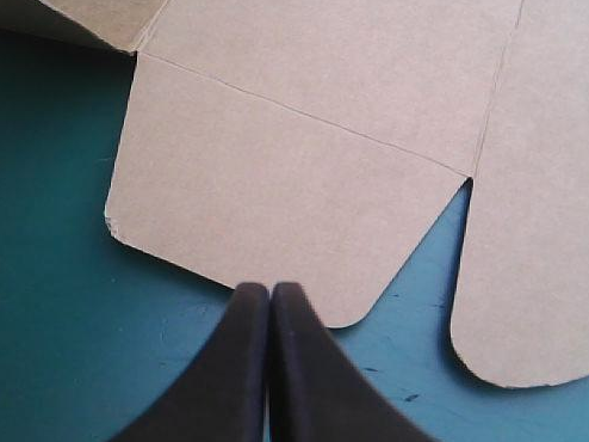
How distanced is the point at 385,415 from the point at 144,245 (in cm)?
20.6

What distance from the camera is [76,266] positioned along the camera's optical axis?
26.4cm

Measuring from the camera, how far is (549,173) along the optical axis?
0.297 meters

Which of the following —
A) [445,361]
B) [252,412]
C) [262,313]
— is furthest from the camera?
[445,361]

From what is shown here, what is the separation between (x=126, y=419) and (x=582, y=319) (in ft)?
0.638

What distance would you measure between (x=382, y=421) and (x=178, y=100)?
25.1 centimetres

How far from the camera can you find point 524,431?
0.804 ft

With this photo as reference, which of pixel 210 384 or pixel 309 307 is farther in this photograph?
pixel 309 307

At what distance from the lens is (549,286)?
271 mm

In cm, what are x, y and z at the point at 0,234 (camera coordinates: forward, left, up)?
(26.8, 13.5, -0.6)

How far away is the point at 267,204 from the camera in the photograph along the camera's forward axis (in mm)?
278

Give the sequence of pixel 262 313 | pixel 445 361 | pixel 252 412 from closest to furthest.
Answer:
1. pixel 252 412
2. pixel 262 313
3. pixel 445 361

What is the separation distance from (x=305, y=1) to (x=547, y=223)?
0.177 metres

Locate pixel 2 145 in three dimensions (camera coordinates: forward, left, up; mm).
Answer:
(287, 146, 38)

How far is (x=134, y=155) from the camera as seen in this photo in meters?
0.286

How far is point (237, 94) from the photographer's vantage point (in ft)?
0.998

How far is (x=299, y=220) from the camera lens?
0.276 m

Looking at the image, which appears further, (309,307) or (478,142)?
(478,142)

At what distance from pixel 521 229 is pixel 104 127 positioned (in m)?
0.209

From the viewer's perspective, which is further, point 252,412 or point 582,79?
point 582,79

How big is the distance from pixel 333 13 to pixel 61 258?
0.652 ft

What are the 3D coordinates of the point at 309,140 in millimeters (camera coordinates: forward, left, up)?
(296, -8, 41)

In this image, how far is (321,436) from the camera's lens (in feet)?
0.233
